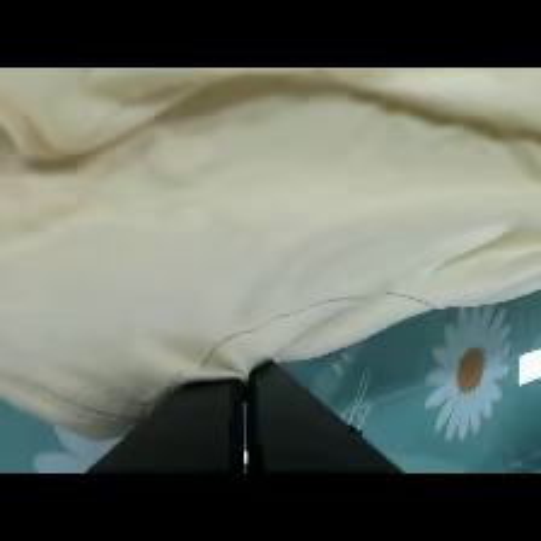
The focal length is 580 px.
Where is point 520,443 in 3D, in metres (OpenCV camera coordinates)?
(0.262, 0.160, 0.568)

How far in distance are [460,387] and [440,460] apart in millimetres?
64

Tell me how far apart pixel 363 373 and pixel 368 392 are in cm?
1.7

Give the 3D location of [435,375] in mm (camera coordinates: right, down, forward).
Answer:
(151, 79, 476)

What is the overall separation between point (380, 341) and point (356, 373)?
31 millimetres

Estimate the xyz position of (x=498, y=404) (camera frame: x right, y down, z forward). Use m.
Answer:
(0.228, 0.116, 0.537)

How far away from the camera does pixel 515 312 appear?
0.530 meters

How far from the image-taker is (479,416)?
0.521m

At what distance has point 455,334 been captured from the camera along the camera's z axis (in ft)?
1.588

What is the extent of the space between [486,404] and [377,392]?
150 mm

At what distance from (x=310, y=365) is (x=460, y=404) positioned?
183 millimetres

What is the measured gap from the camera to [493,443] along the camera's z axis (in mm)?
540

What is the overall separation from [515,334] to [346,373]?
0.216m

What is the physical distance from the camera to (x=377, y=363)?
1.418 ft

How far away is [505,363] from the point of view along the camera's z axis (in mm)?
534

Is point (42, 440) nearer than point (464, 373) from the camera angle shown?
Yes

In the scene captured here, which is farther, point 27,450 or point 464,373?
point 464,373

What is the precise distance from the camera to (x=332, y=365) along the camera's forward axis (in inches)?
15.98

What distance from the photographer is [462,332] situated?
1.605ft

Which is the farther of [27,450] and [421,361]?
[421,361]

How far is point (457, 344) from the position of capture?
48.8 cm
